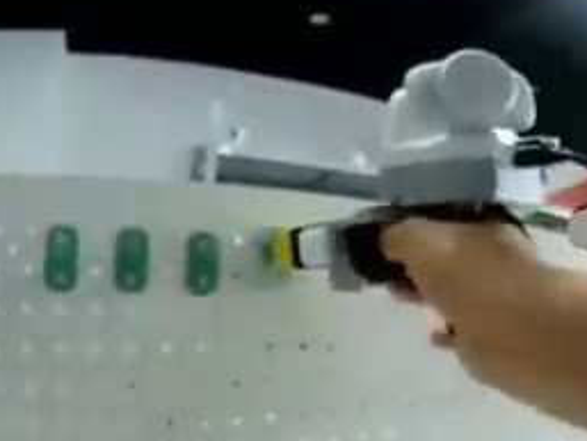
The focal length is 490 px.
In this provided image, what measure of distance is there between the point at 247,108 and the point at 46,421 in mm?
2922

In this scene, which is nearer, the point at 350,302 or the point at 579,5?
the point at 350,302

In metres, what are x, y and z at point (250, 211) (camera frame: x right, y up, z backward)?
(-0.033, 0.007, -0.363)

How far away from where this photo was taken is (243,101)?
121.03 inches

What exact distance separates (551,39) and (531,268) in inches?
122.52

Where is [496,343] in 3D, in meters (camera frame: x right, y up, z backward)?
(0.079, -0.048, -0.173)

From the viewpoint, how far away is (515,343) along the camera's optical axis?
165mm

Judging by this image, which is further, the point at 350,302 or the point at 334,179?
the point at 334,179

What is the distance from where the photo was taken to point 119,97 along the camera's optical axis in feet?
9.232

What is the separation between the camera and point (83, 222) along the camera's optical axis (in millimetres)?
320

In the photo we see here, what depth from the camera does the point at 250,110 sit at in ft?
10.108

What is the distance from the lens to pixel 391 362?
0.383 meters

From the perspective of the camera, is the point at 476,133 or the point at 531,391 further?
the point at 476,133

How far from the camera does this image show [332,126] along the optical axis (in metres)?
3.260

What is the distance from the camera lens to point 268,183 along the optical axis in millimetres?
2825

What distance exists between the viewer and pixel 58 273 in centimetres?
30.9

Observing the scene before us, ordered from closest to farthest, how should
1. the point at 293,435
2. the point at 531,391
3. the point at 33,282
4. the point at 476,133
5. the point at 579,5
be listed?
the point at 531,391
the point at 476,133
the point at 33,282
the point at 293,435
the point at 579,5

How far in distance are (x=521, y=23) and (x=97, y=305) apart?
2.952 m

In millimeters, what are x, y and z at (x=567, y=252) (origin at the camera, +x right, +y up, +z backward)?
(303, -29, -480)

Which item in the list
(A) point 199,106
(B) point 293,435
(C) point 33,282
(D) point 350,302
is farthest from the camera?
(A) point 199,106

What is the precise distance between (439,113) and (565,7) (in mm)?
2880

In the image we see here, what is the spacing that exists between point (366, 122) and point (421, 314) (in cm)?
308.5

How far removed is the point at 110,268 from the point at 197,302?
68mm
